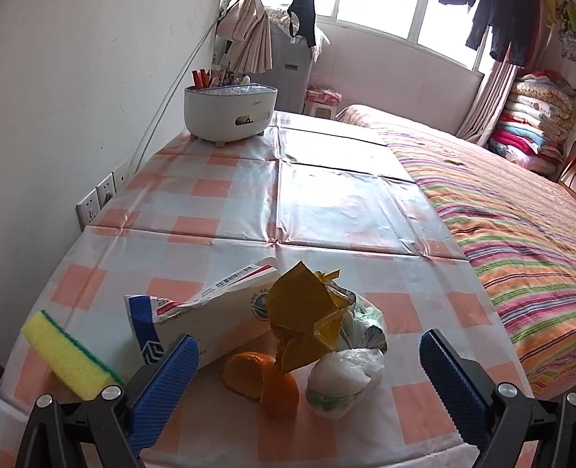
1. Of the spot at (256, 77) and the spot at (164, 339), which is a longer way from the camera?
spot at (256, 77)
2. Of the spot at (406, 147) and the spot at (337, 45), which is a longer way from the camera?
spot at (337, 45)
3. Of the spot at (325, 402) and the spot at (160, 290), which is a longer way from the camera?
spot at (160, 290)
